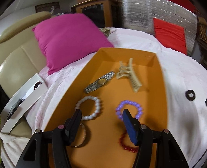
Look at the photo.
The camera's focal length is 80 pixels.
The orange box near (162,83) sits 152 millimeters from the camera.
The camera sees the spot at pixel (84,39) at a depth of 366 millimeters.
Of the spot at pixel (108,160) and the spot at pixel (114,91), the one nearer the lens is the spot at pixel (108,160).
The distance from the camera to the spot at pixel (68,88) is 170 millimeters.
The spot at pixel (46,57) lies at roughly 309 millimeters from the camera.
